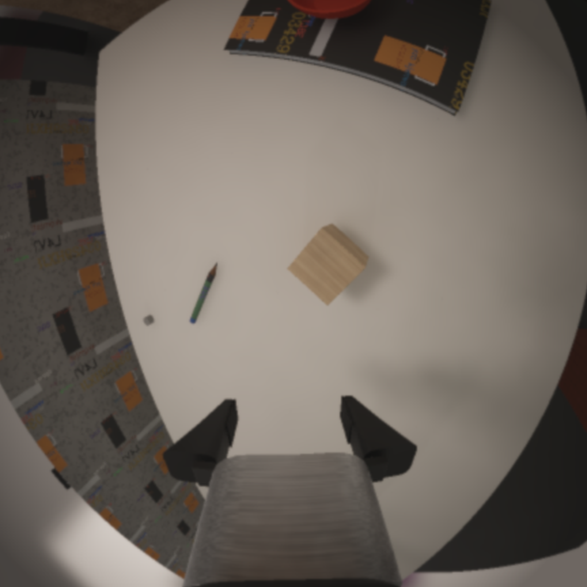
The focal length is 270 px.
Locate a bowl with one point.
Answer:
(324, 6)

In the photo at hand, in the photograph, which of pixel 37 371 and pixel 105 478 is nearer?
pixel 37 371

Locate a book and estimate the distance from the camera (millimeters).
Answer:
(371,34), 162 millimeters

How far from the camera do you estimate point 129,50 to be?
0.242 m

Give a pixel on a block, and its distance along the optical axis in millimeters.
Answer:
(329, 264), 218 millimeters

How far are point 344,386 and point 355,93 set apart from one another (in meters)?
0.318

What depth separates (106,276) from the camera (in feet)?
1.643

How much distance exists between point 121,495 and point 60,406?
0.318m

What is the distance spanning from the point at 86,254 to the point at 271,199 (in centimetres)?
45.0

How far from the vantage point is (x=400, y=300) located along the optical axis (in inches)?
10.01

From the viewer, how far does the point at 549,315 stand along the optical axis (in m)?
0.197

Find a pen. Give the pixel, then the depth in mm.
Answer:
(203,294), 320 mm

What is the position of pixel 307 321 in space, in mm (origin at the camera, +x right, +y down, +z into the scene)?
(16, 31, 295)

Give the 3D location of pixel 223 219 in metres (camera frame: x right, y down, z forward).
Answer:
(-0.078, -0.084, 0.288)

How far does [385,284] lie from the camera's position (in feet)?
0.835

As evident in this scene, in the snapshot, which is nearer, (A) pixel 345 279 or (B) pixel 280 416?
(A) pixel 345 279

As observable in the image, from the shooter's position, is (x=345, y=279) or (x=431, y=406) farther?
(x=431, y=406)

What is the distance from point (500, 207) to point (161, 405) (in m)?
0.619

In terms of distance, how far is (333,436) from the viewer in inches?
13.39

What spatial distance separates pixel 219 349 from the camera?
0.354 metres

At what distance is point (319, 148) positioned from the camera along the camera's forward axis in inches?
9.12
